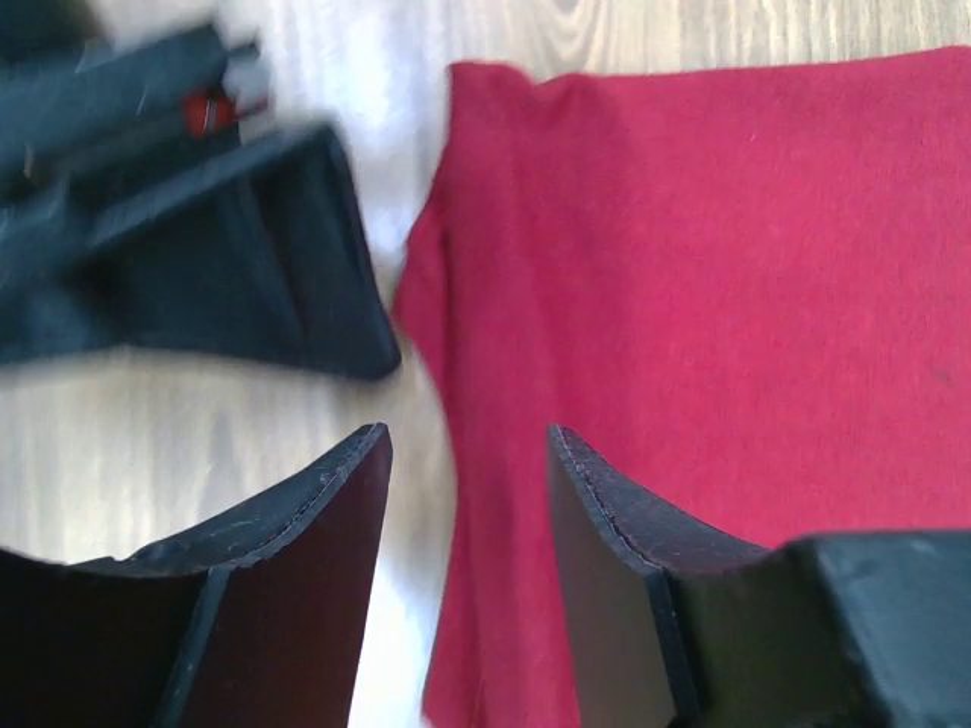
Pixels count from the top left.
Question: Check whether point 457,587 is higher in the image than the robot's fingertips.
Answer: No.

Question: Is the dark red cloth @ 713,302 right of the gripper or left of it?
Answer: It's right for the dark red cloth @ 713,302.

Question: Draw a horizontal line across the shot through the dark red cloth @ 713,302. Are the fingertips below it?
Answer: Yes.

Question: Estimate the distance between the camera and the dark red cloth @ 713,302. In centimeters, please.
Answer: It's about 19.3 cm away.

